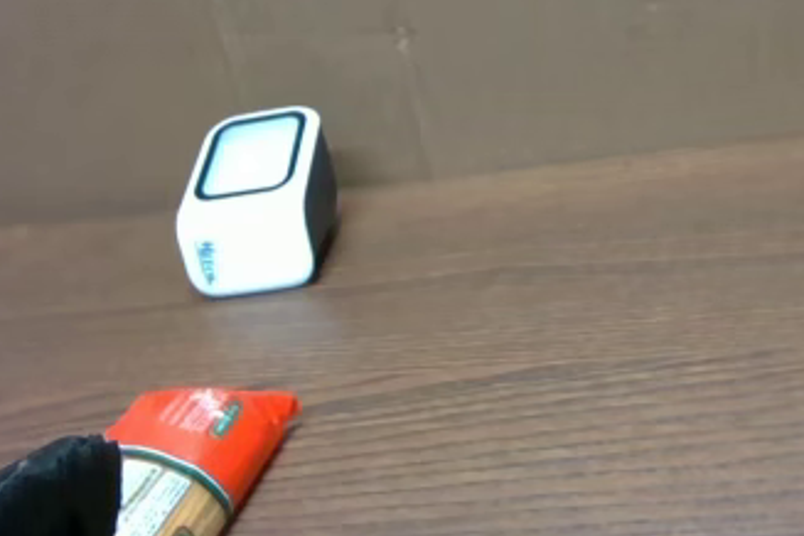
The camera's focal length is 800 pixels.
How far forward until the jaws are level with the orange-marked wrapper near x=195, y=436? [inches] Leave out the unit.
8.1
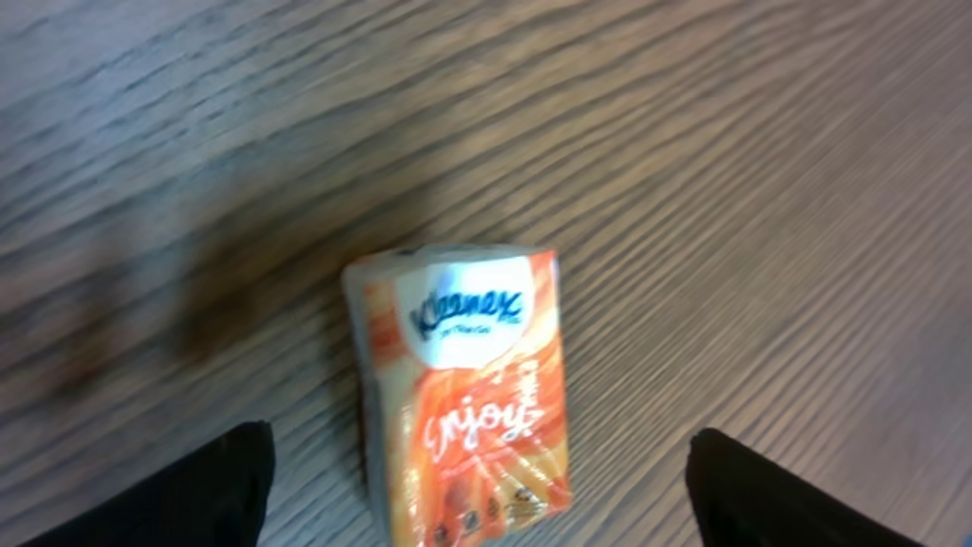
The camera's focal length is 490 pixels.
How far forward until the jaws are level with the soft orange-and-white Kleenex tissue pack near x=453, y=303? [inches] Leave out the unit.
0.9
